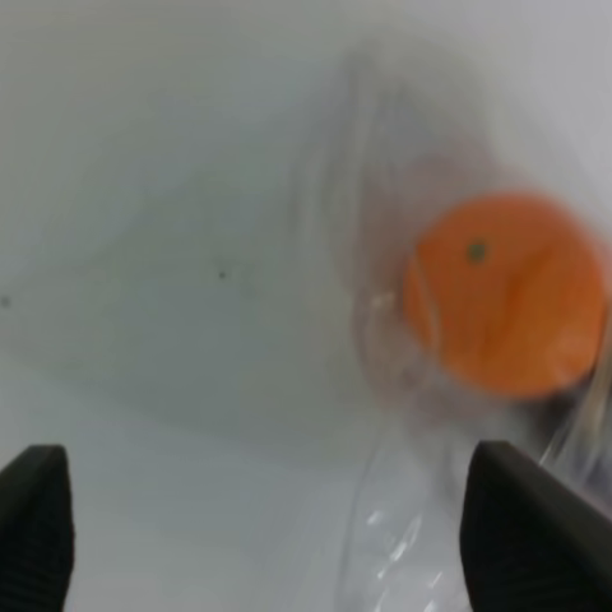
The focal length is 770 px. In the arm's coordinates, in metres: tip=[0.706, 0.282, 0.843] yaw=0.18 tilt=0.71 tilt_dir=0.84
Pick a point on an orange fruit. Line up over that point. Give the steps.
Orange fruit: at (506, 293)
Where the gripper would land: (90, 442)
Gap right in the picture ~ 0.114 m
Gap up in the picture ~ 0.035 m
Picture right, in the arm's axes = (cos(yaw), sin(yaw)) = (cos(0.18), sin(0.18)) = (0.984, 0.179)
Picture up, in the arm's axes = (-sin(yaw), cos(yaw)) = (-0.179, 0.984)
Move = gap right * picture right + gap up * picture up = 0.114 * (0.984, 0.179) + 0.035 * (-0.179, 0.984) = (0.106, 0.055) m
Goal = tip + move = (0.706, 0.282) + (0.106, 0.055) = (0.812, 0.337) m
Distance to move = sqrt(0.106**2 + 0.055**2) = 0.119 m
Already lined up (within 0.02 m)? 0.119 >= 0.02, so no
